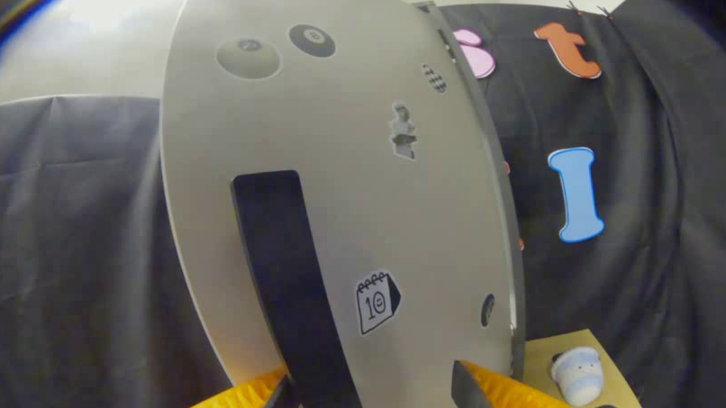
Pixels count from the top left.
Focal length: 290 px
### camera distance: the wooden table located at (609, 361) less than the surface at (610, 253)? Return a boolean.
True

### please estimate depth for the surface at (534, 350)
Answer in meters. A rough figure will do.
0.64 m.

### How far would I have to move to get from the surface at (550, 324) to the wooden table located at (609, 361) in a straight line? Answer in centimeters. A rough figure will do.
25 cm.

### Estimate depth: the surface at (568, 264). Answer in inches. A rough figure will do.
26 in.

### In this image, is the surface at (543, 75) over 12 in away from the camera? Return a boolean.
True

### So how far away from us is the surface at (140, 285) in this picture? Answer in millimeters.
474 mm.

